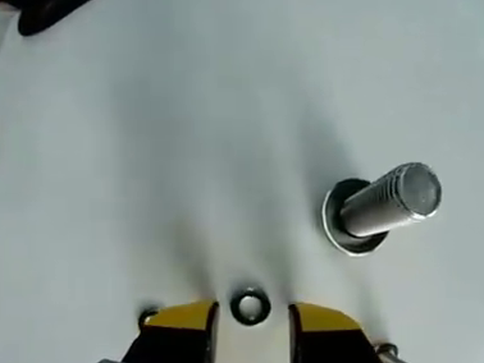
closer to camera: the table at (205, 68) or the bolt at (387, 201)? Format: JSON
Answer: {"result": "bolt"}
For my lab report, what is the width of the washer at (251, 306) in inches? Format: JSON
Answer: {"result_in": 0.7}
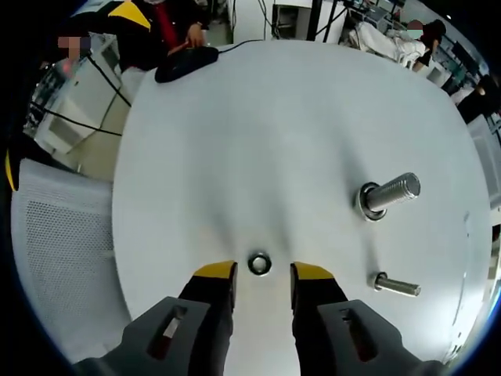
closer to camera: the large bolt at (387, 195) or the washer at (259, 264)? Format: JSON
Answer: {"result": "large bolt"}
